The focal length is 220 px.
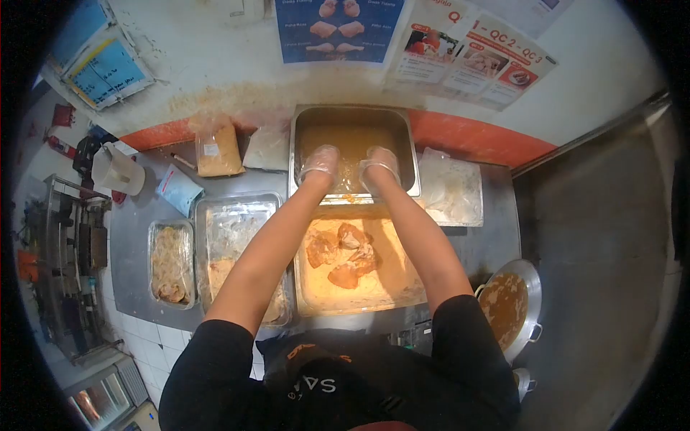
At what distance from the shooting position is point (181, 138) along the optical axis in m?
0.578

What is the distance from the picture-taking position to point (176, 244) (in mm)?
497

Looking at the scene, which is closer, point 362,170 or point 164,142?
point 362,170

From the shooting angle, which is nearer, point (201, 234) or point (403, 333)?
point (201, 234)

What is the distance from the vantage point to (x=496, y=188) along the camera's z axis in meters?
0.988

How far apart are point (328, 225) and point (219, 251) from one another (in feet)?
1.137

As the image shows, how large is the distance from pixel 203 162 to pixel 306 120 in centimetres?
34.2

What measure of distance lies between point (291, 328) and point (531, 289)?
39.31 inches

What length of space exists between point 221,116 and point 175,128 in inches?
8.62

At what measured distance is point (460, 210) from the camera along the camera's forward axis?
0.877 metres

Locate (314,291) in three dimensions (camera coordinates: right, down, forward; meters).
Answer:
(-0.101, 0.226, 0.577)

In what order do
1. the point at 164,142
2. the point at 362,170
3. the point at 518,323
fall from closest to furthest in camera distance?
the point at 362,170, the point at 164,142, the point at 518,323

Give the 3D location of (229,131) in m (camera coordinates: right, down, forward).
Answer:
(-0.363, -0.234, 0.563)

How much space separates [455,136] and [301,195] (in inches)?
25.47

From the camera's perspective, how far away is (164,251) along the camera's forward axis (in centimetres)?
48.8

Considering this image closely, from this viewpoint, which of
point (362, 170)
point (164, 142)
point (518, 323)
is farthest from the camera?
point (518, 323)

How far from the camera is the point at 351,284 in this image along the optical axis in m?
0.571

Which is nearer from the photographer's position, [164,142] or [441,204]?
[164,142]

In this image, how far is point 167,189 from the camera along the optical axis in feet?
1.767

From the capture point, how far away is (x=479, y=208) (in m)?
0.818

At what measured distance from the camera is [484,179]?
3.168 ft

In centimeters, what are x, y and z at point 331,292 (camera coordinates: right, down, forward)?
(-5.2, 22.5, 57.7)

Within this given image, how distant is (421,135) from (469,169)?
30.6 cm
